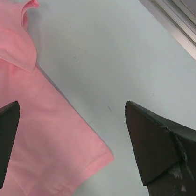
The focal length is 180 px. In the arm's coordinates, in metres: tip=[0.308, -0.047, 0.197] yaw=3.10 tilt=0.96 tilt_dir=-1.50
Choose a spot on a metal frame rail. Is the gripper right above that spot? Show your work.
Metal frame rail: pixel (174, 14)
Spot straight below the gripper: (89, 101)
Error right in the picture ≈ 0.154 m
Error up in the picture ≈ 0.156 m
Picture right, in the arm's axes = (cos(yaw), sin(yaw)) = (cos(3.10), sin(3.10)) = (-0.999, 0.042)
Picture up, in the arm's axes = (-sin(yaw), cos(yaw)) = (-0.042, -0.999)
Move = error right * picture right + error up * picture up = 0.154 * (-0.999, 0.042) + 0.156 * (-0.042, -0.999) = (-0.160, -0.149) m
New position = tip + move = (0.308, -0.047) + (-0.160, -0.149) = (0.148, -0.196) m
Distance to move = sqrt((-0.160)^2 + (-0.149)^2) = 0.219 m
Lined up (within 0.02 m)? 0.219 >= 0.02, so no
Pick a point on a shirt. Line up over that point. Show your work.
Shirt: pixel (11, 89)
Spot straight below the gripper: (89, 101)
Error right in the picture ≈ -0.145 m
Error up in the picture ≈ 0.022 m
Picture right, in the arm's axes = (cos(yaw), sin(yaw)) = (cos(3.10), sin(3.10)) = (-0.999, 0.042)
Picture up, in the arm's axes = (-sin(yaw), cos(yaw)) = (-0.042, -0.999)
Move = error right * picture right + error up * picture up = -0.145 * (-0.999, 0.042) + 0.022 * (-0.042, -0.999) = (0.144, -0.028) m
New position = tip + move = (0.308, -0.047) + (0.144, -0.028) = (0.452, -0.075) m
Distance to move = sqrt(0.144^2 + (-0.028)^2) = 0.147 m
Lined up before moving (within 0.02 m)? 0.147 >= 0.02, so no
